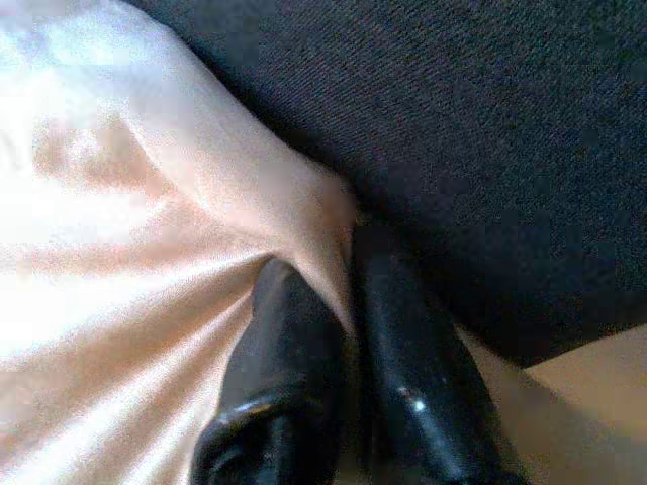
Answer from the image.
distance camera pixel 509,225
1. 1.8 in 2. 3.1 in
2
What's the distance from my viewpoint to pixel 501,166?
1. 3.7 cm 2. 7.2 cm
2
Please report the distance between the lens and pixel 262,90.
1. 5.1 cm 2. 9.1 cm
2
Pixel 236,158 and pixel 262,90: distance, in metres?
0.017 m.
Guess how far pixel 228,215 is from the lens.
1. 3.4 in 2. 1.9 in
1
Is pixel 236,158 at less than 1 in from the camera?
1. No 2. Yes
1
